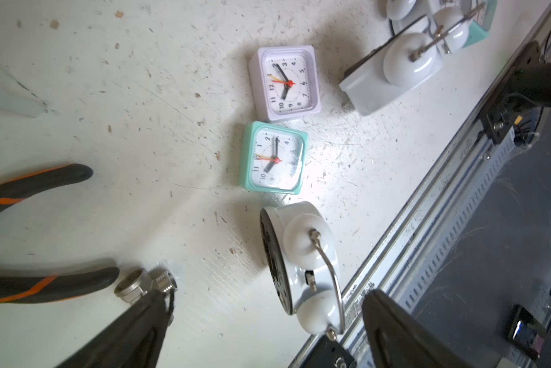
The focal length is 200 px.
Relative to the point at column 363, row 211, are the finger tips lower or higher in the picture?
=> In the picture, the finger tips appear lower than the point at column 363, row 211.
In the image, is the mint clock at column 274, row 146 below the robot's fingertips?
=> No.
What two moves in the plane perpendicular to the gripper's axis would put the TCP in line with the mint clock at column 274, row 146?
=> Go 0.008 m to the right and 0.031 m up.
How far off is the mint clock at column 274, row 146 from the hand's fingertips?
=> 0.128 m in a straight line.
